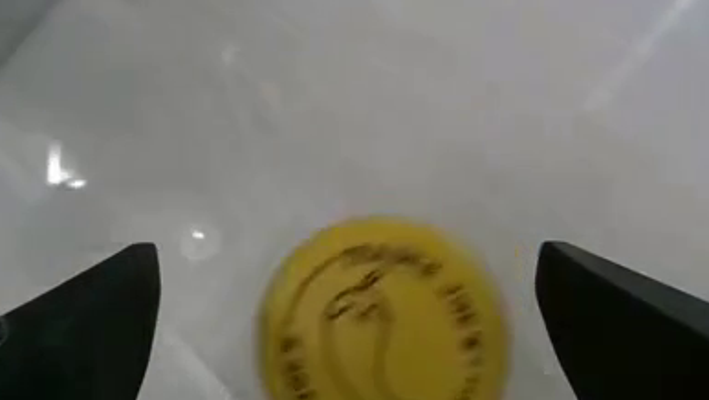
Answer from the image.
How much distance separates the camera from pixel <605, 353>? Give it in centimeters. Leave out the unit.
9.2
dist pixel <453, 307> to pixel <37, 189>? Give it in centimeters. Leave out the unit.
20.9
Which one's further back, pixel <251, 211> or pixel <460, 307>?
pixel <251, 211>
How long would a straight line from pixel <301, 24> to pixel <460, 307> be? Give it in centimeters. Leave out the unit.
18.2
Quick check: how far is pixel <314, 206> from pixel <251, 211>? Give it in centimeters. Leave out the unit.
2.6
